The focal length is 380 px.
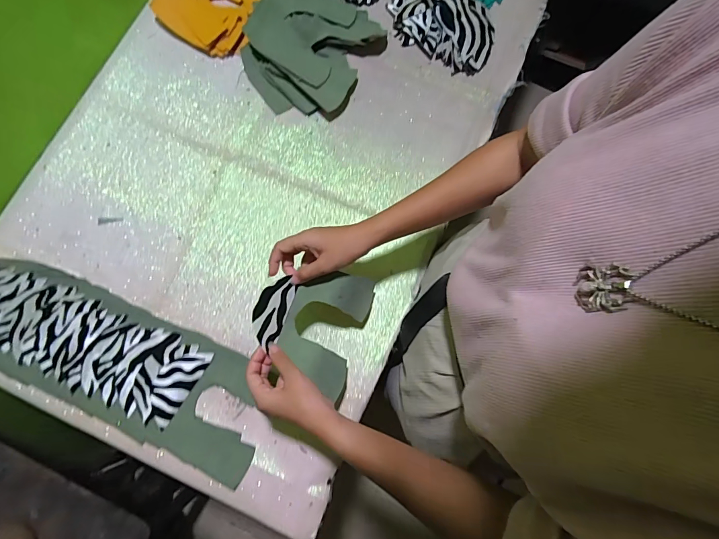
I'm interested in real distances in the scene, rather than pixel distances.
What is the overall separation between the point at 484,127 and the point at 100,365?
660mm

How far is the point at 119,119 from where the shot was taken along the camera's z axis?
1.925 ft

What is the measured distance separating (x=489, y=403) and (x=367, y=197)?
388mm

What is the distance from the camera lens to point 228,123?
0.59 metres

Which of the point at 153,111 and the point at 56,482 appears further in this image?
the point at 153,111

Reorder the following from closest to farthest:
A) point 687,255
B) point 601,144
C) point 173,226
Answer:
point 687,255 < point 601,144 < point 173,226

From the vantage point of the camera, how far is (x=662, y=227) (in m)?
0.20

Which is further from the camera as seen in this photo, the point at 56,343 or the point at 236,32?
the point at 236,32

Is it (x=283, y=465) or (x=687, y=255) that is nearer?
(x=687, y=255)

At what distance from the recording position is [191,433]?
491 millimetres

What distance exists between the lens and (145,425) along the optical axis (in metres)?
0.49

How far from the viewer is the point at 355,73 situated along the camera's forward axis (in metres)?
0.60

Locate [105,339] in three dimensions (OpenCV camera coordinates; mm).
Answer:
(-348, 96, 513)

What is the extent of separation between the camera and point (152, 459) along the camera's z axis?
482 millimetres

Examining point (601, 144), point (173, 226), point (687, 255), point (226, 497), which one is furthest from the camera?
point (173, 226)

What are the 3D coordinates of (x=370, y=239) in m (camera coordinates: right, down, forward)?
(0.013, -0.034, 0.430)

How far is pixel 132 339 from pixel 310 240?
29.9cm

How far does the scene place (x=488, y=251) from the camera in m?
0.31

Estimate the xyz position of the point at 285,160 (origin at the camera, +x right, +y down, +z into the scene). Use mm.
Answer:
(-114, -169, 583)

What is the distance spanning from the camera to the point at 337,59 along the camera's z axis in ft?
2.01

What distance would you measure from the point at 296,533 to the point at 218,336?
0.894 ft

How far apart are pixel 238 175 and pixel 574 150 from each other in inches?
18.40

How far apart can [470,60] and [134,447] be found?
29.23 inches
